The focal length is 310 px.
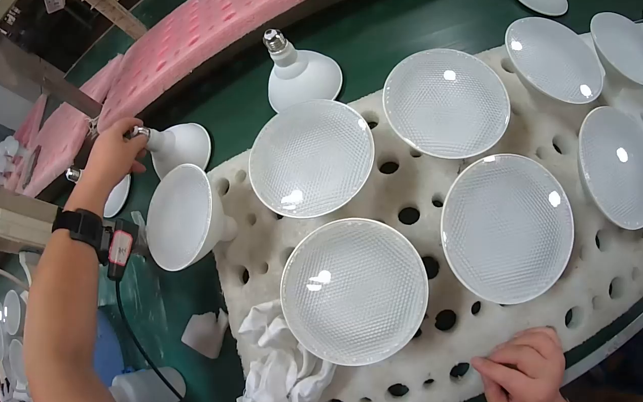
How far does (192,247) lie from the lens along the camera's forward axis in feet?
0.940

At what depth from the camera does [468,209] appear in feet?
0.721

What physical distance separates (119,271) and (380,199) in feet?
0.987

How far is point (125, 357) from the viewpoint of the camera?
1.393 ft

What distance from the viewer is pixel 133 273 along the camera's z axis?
1.529ft

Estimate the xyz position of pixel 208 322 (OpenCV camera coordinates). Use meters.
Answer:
(-0.154, 0.169, 0.387)

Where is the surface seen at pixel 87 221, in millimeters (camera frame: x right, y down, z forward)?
(-240, 21, 255)

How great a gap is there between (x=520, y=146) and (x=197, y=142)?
461 mm

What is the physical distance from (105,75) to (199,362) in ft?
2.296

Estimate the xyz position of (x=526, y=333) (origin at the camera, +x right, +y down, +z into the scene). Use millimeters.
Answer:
(206, 130, 239)

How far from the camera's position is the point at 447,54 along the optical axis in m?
0.258

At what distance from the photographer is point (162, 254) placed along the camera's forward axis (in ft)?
1.000

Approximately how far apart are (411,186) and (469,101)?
11.8cm

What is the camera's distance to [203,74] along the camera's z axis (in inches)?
20.82

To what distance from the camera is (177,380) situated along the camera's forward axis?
1.258 feet

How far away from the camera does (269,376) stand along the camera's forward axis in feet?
0.839
